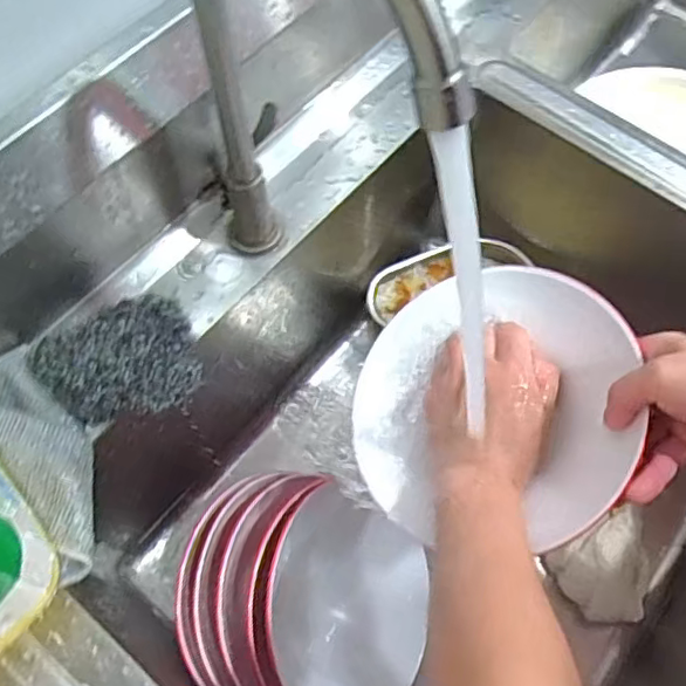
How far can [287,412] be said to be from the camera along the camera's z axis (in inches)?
28.05

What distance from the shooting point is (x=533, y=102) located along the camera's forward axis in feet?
1.906

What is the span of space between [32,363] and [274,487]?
21.8 centimetres

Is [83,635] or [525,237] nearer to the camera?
[83,635]

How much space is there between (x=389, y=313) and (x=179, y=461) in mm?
268

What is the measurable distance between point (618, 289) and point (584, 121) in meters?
0.175

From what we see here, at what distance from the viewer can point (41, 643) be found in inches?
15.52

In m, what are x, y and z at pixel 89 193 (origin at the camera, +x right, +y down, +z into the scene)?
(-0.165, -0.097, 0.442)

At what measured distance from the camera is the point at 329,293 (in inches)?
29.73

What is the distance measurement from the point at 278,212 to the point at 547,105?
0.821ft

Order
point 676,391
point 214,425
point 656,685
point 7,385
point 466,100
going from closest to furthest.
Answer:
point 466,100
point 676,391
point 7,385
point 656,685
point 214,425

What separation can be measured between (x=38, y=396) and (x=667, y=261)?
1.680ft

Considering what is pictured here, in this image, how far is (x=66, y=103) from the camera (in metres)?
0.396

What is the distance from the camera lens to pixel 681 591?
2.022 feet

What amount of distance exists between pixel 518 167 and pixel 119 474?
47.6 cm

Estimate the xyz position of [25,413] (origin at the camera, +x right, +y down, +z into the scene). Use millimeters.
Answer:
(-202, 45, 434)

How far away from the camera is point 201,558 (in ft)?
1.782

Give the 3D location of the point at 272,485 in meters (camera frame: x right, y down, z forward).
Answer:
(-0.059, 0.119, 0.571)

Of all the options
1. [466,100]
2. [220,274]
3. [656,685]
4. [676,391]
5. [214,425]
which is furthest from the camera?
[214,425]

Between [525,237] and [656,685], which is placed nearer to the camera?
[656,685]

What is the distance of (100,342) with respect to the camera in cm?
44.7

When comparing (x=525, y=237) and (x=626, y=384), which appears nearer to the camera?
(x=626, y=384)

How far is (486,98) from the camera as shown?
0.591 m
